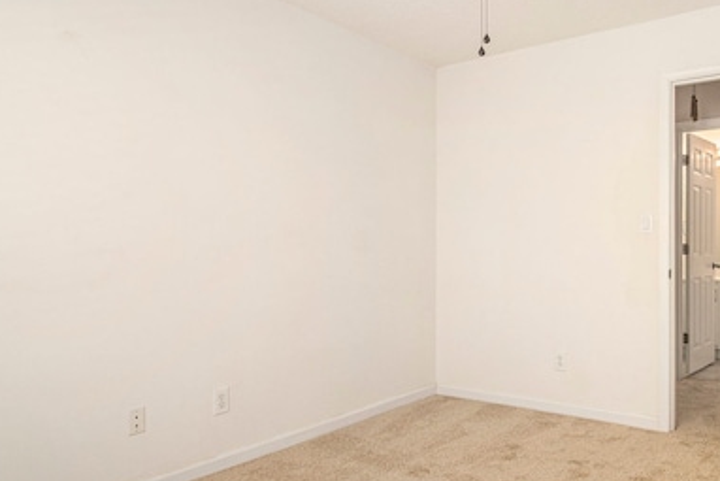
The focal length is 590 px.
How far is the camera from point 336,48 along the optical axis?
377 cm

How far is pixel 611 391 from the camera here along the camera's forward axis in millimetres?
3514

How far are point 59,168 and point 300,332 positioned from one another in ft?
4.84

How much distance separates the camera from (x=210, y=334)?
10.1 ft

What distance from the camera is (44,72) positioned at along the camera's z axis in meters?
2.60

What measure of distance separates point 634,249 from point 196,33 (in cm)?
273

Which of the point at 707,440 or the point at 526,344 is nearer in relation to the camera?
the point at 707,440

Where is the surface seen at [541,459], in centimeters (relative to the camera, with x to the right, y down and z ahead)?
(95, 114, 290)

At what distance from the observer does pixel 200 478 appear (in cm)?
298

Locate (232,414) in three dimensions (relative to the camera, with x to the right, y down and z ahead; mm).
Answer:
(-639, 907, 3155)

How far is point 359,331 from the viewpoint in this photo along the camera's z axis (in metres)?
3.84

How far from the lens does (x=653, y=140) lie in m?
3.40

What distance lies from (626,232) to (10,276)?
3.16 metres

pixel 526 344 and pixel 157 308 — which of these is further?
pixel 526 344

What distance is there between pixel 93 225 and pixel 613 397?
3024 mm

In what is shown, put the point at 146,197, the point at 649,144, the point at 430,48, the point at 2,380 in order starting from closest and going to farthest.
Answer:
the point at 2,380
the point at 146,197
the point at 649,144
the point at 430,48

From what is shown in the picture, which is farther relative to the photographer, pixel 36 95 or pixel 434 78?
pixel 434 78

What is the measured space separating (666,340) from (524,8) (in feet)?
6.96

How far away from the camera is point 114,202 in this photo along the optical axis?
109 inches

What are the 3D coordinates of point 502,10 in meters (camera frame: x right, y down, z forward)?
(0.84, -1.33, 3.39)

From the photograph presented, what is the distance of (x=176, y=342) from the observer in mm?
2944

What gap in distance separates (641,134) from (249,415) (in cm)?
283

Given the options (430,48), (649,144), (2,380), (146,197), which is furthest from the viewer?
(430,48)
